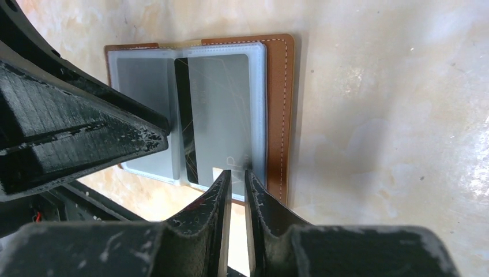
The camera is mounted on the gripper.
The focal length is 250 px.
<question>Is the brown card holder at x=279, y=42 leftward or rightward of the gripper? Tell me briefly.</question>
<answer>From what I can see, right.</answer>
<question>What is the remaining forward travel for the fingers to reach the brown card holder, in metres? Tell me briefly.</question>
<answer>Approximately 0.038 metres.</answer>
